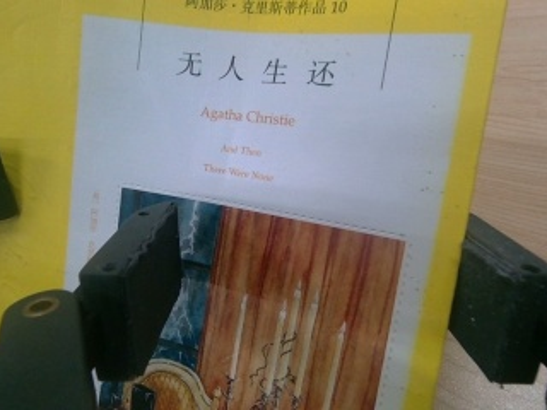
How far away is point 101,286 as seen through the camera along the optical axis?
0.06 metres

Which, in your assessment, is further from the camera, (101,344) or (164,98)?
(164,98)

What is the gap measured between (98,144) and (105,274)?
0.05 meters

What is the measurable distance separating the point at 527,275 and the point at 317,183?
0.136ft

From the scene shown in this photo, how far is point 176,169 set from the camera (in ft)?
0.29

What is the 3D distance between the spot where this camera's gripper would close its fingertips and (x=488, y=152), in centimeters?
14.9

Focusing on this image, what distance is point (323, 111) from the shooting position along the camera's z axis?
0.08 m

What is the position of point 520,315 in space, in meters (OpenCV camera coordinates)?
(0.041, 0.019, 0.063)

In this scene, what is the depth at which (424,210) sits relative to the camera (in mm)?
76

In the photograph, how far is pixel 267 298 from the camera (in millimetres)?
87

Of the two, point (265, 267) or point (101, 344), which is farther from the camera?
point (265, 267)

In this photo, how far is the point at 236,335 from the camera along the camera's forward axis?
8.9 centimetres

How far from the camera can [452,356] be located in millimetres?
148

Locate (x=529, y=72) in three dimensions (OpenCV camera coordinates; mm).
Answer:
(160, -83, 234)

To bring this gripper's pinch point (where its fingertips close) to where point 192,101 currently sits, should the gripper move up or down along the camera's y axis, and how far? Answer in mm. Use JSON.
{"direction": "up", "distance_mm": 31}

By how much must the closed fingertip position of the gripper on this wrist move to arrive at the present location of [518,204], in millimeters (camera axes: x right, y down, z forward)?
(111, -7, 68)

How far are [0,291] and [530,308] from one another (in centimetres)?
14.5

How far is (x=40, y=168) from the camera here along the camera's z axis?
0.11m

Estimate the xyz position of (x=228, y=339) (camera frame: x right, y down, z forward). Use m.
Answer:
(-0.011, 0.033, 0.090)

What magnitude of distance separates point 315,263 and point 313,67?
0.04 m

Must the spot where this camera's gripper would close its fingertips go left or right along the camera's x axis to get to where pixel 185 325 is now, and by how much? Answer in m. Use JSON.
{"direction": "left", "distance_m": 0.028}

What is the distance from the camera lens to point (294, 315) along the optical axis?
85mm

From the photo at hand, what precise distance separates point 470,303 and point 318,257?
31 mm

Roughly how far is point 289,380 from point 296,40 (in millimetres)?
77
